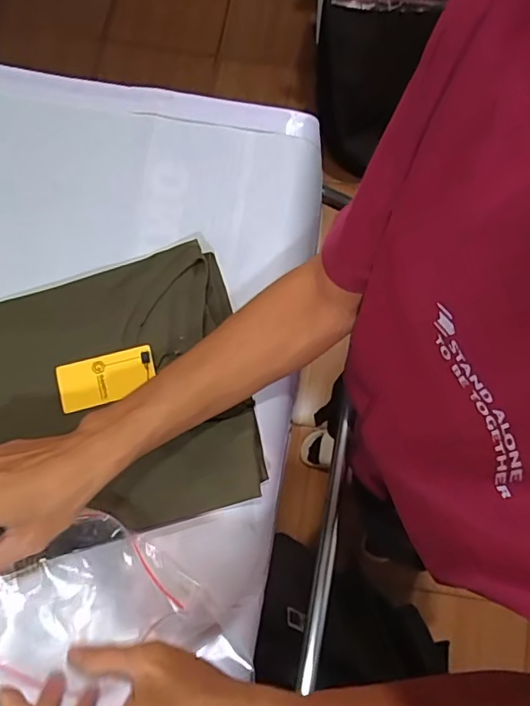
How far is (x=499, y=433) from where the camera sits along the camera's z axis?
27.9cm

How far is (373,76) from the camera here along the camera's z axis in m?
1.331

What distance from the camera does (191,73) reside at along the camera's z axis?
5.685 feet

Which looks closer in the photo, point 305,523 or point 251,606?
point 251,606

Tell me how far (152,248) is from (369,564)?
45.23 inches

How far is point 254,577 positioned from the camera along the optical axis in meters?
0.478

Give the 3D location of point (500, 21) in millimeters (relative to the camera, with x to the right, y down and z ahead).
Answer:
(104, -146, 217)

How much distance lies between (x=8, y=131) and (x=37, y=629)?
0.485m

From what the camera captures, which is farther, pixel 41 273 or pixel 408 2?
pixel 408 2

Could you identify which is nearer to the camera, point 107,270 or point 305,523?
point 107,270

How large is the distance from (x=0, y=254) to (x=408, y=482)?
45.1cm

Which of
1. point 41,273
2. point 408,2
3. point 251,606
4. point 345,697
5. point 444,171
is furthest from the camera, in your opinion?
point 408,2

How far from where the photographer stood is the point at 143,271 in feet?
1.689

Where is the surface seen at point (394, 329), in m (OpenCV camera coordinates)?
(0.096, -0.018, 0.372)

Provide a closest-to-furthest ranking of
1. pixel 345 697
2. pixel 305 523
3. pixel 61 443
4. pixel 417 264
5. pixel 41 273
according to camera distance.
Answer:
pixel 417 264 < pixel 345 697 < pixel 61 443 < pixel 41 273 < pixel 305 523

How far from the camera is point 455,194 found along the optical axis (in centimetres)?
25.2

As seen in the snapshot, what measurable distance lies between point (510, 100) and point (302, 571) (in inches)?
51.17

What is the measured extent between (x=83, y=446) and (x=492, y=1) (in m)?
0.375

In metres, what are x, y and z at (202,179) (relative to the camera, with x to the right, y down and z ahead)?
(-0.063, -0.179, 0.533)

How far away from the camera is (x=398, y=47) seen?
1.245 meters

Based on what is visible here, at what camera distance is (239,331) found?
429 millimetres

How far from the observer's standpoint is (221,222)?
1.736ft

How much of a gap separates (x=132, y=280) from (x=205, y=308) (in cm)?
7.9
